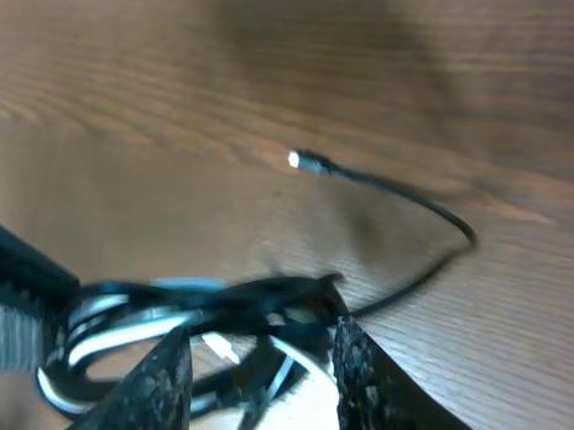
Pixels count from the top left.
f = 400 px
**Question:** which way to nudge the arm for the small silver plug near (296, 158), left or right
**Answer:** I'm going with right.

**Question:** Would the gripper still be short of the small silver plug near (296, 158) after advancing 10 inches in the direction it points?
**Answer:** Nope.

